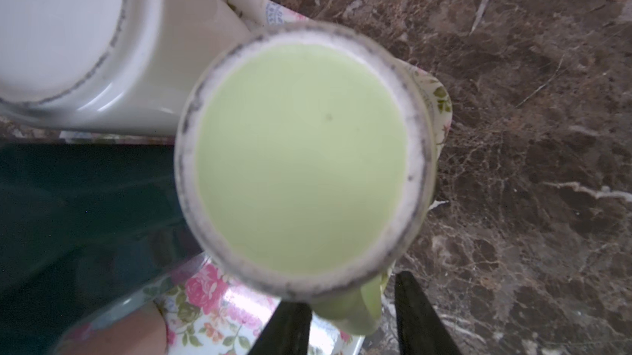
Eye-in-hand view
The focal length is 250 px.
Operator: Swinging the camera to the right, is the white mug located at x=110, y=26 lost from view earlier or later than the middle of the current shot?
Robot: earlier
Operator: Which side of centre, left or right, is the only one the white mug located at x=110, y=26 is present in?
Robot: left
